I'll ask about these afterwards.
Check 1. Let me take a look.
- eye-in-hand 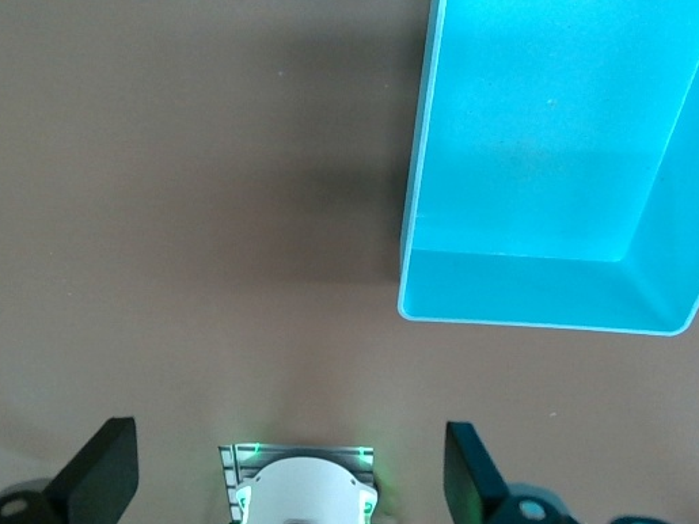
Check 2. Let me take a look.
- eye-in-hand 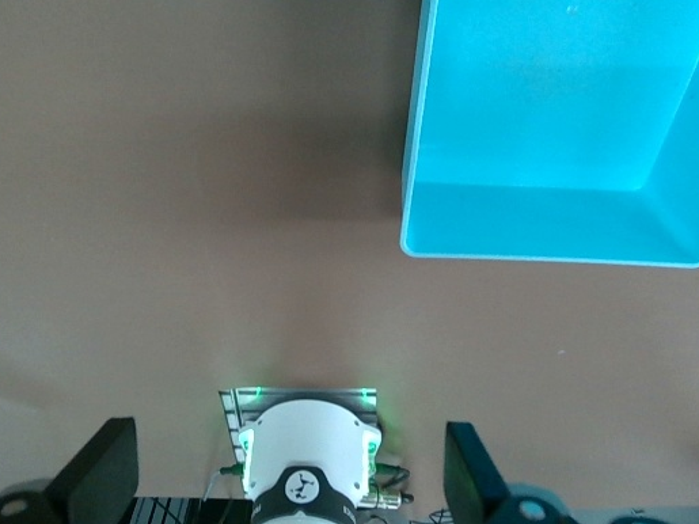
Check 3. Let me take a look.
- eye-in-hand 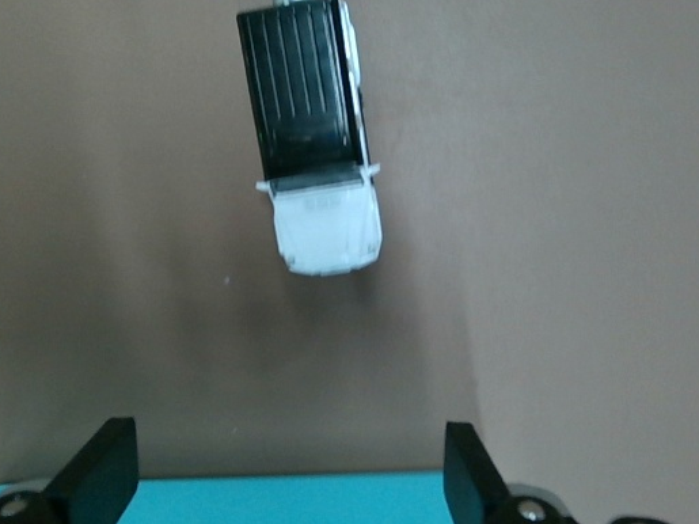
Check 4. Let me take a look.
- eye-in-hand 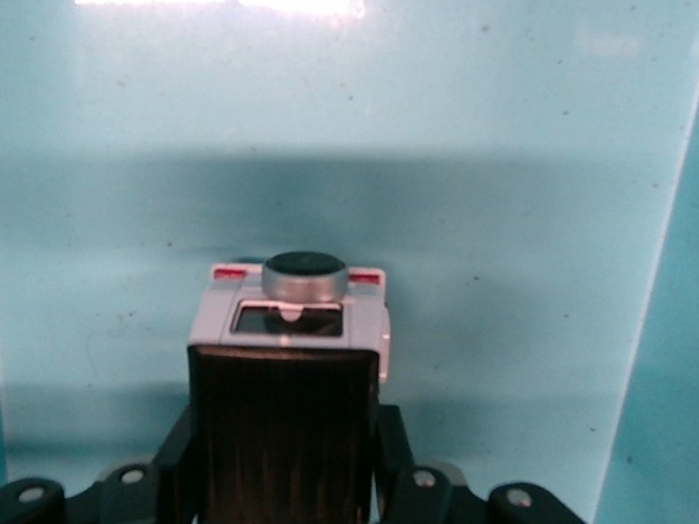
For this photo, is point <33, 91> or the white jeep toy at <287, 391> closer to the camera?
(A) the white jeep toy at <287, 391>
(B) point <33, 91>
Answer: (A) the white jeep toy at <287, 391>
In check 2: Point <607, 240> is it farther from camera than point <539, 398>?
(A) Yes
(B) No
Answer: (B) No
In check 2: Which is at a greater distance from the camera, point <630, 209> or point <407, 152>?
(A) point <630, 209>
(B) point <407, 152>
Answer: (A) point <630, 209>
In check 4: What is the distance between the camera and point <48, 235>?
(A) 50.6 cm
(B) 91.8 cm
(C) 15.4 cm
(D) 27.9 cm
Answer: (C) 15.4 cm
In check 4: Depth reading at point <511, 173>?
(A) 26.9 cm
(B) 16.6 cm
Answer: (B) 16.6 cm
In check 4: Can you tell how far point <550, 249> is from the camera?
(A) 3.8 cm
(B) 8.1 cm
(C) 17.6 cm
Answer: (C) 17.6 cm
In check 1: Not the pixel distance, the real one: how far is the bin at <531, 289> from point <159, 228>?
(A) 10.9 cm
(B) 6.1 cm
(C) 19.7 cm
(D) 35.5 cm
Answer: (D) 35.5 cm
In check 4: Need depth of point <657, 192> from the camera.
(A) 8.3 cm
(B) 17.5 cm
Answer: (B) 17.5 cm
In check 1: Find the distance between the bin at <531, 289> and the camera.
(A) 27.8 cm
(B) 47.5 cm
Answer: (B) 47.5 cm
